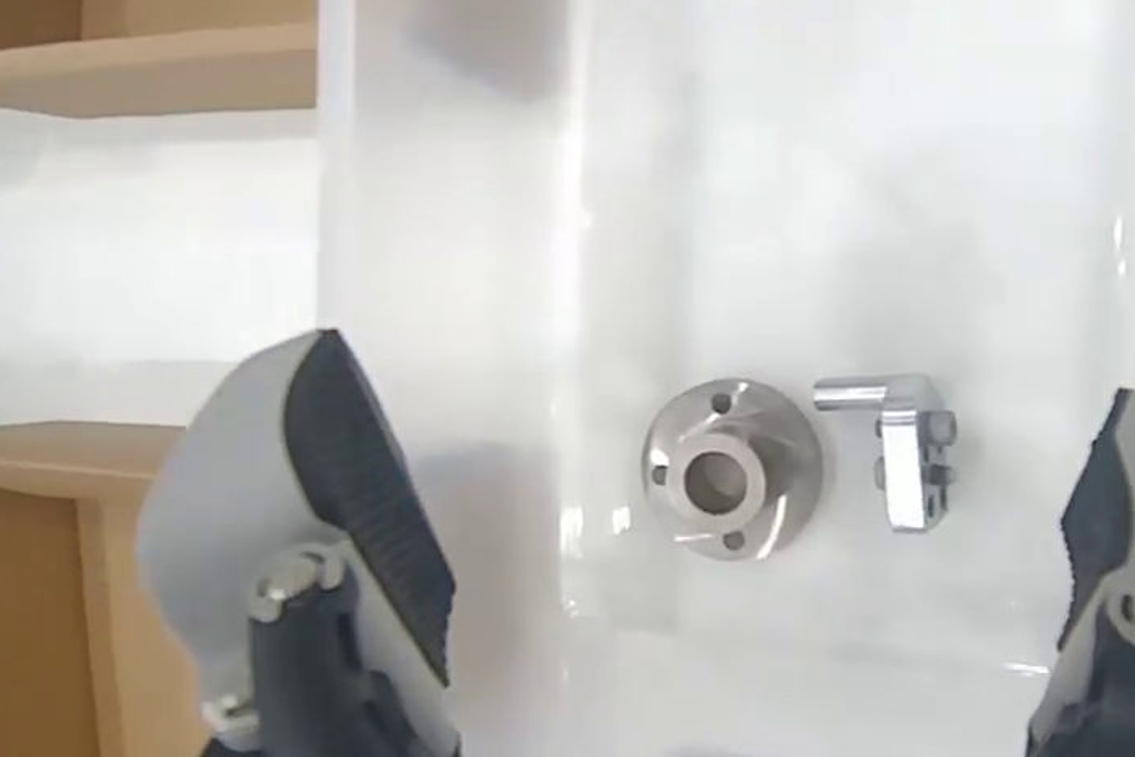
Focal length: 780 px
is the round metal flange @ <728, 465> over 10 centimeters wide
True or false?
False.
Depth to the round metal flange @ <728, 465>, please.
Roughly 0.219 meters from the viewpoint.
